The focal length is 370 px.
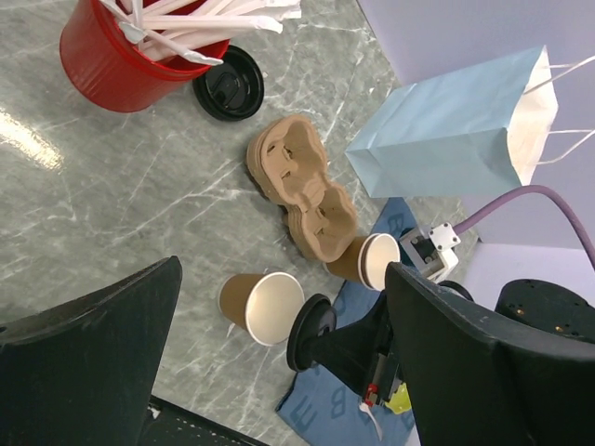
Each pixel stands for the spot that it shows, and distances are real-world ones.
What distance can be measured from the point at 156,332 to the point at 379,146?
529 mm

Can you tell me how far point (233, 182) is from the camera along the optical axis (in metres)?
0.498

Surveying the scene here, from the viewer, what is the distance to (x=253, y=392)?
531 mm

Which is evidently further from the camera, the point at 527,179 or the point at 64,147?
the point at 527,179

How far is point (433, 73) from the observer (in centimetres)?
71.6

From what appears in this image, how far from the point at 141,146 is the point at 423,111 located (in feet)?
1.439

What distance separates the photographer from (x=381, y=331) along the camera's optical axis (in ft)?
1.033

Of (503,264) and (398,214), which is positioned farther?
(503,264)

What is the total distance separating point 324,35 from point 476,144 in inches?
12.13

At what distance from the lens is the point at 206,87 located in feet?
1.431

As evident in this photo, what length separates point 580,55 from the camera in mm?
562

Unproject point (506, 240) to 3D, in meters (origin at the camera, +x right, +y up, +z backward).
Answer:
(0.592, -0.042, -1.018)

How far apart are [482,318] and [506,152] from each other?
1.496 ft

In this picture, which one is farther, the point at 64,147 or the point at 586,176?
the point at 586,176

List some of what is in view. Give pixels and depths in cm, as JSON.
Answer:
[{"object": "red cup", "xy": [121, 66], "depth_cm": 29.0}]

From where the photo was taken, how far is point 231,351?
0.506 meters

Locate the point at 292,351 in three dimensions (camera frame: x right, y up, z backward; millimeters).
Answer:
(-4, -131, -377)

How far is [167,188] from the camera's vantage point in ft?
1.433
